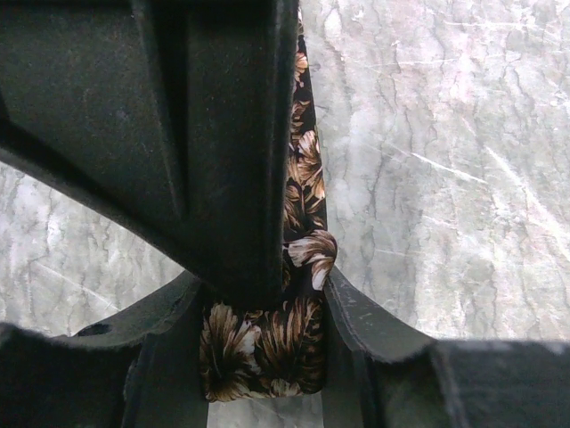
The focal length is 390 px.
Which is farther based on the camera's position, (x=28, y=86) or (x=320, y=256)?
(x=320, y=256)

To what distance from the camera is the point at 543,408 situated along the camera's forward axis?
30 millimetres

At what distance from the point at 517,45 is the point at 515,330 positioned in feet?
0.400

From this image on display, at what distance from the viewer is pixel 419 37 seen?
17.2 cm

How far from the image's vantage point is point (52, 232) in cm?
16.3

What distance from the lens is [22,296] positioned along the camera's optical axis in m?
0.158

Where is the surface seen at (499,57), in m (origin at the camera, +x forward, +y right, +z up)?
(0.168, 0.094, 0.069)

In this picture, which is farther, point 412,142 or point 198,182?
point 412,142

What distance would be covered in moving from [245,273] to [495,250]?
11.0cm

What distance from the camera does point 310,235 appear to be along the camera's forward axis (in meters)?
0.122

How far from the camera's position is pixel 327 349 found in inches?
4.06

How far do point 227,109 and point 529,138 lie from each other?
5.77 inches

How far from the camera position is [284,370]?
106 mm

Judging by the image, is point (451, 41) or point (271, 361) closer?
point (271, 361)

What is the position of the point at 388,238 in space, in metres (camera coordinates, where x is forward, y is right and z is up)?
(0.155, 0.042, -0.010)

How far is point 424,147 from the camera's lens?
6.36 inches

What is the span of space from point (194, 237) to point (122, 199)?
0.057 ft
